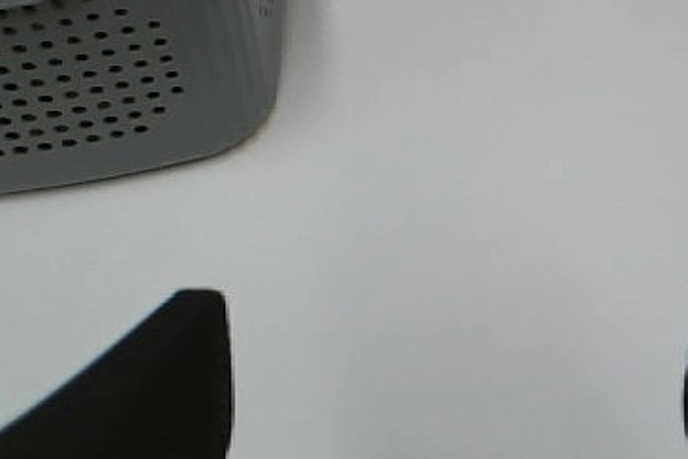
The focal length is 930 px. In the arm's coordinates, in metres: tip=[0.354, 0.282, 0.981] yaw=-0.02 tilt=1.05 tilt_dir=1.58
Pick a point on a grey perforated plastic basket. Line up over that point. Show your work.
Grey perforated plastic basket: pixel (68, 59)
Spot straight below the gripper: below the picture
Offset right in the picture ≈ -0.162 m
Offset up in the picture ≈ 0.206 m
Picture right, in the arm's axes = (cos(yaw), sin(yaw)) = (cos(-0.02), sin(-0.02)) = (1.000, -0.020)
Picture up, in the arm's axes = (-sin(yaw), cos(yaw)) = (0.020, 1.000)
Move = offset right × picture right + offset up × picture up = -0.162 × (1.000, -0.020) + 0.206 × (0.020, 1.000) = (-0.158, 0.209) m
New position = tip + move = (0.354, 0.282) + (-0.158, 0.209) = (0.196, 0.491) m
Distance to move = √((-0.158)² + 0.209²) = 0.262 m
Lined up before the move (within 0.02 m)? 0.262 ≥ 0.02, so no
